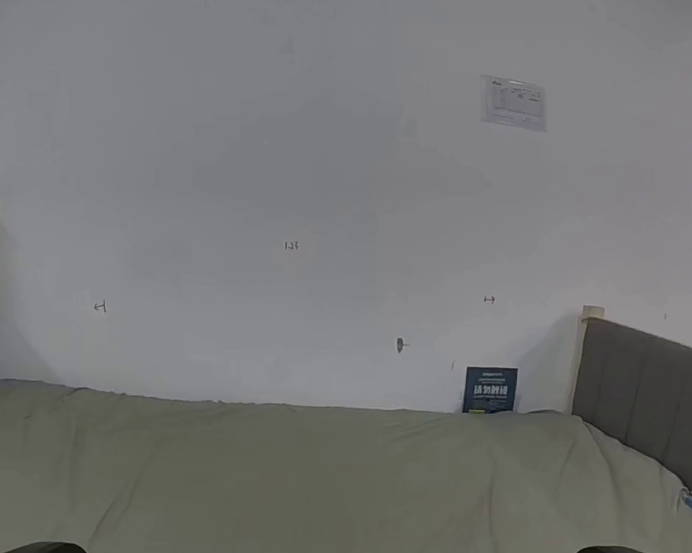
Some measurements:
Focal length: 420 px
- I'd like to know the distance between point column 544, row 406 and point column 351, row 75. Measure in m. Return JSON.
- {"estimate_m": 1.24}
- I'd like to know the distance between point column 456, row 352 and point column 494, row 448. Measure in m. Return JSON.
- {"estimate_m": 0.40}
- I'd like to know the distance between point column 426, row 42 and point column 367, row 318. Measure in m. Return JSON.
- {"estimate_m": 0.91}
- Nearer to camera: point column 426, row 42, or point column 494, row 448? Return JSON.
- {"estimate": "point column 494, row 448"}
- How far does the camera sit from point column 351, row 75 in m? Return JSON.
- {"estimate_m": 1.22}
- camera to point column 172, row 331 distance pls
Measure in m. Return JSON.
- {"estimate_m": 1.23}
